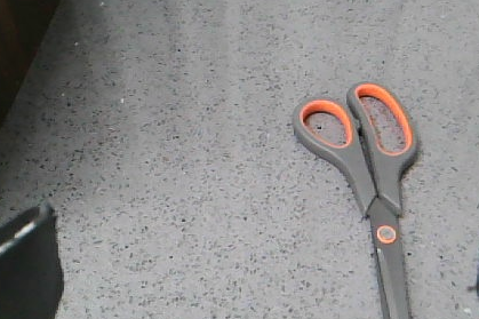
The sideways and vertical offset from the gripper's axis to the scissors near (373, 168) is 5.9 cm to the right and 9.2 cm down.
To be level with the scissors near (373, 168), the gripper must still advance 20.5 cm.
